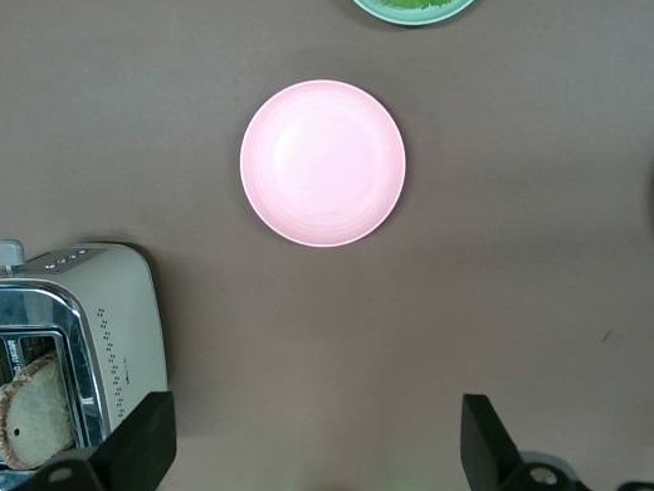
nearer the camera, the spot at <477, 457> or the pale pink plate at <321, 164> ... spot at <477, 457>
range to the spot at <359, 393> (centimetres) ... 67.7
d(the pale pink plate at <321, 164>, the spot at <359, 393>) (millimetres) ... 318
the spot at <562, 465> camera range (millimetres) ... 688
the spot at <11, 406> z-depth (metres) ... 0.501
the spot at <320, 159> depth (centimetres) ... 60.6
